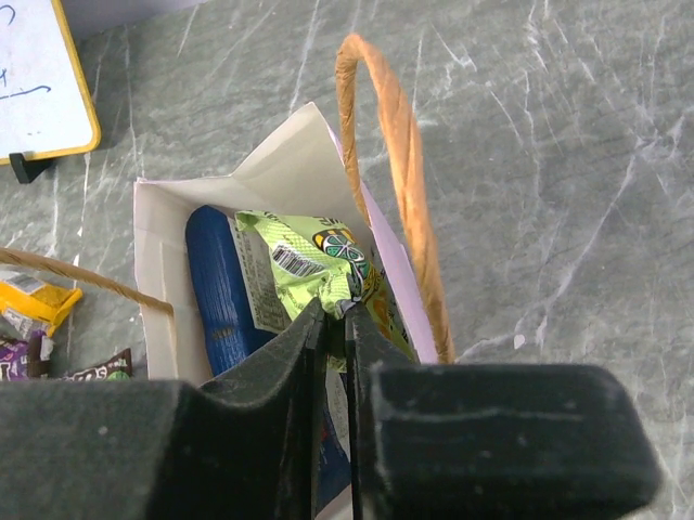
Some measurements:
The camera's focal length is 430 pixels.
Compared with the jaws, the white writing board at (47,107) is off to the left.
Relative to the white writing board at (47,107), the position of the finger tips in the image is lower.
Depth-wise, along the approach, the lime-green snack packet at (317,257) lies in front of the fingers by 0.4 in.
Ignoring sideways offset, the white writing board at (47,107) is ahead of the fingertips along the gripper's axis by 11.6 in.
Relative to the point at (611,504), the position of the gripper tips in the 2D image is higher.
